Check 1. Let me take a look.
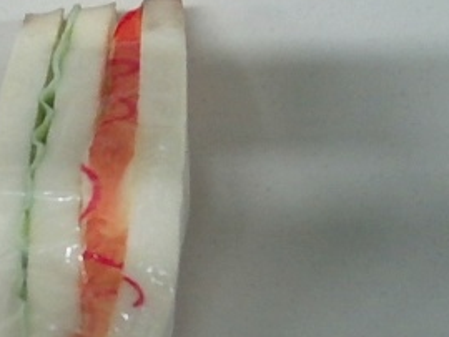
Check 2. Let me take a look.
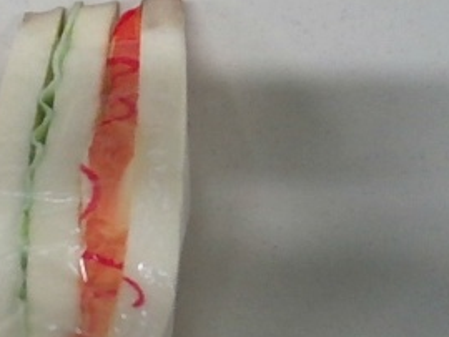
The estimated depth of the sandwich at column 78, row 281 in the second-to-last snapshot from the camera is 5.4in.
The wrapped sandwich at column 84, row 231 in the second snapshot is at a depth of 5.5in.
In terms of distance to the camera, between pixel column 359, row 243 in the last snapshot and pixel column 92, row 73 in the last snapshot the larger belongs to pixel column 359, row 243 in the last snapshot.
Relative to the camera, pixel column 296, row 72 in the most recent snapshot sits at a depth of 7.7in.
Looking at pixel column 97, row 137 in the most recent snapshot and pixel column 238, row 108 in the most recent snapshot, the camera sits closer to pixel column 97, row 137 in the most recent snapshot.
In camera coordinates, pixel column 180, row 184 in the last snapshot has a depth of 5.9in.
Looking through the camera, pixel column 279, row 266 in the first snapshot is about 9.2in away.
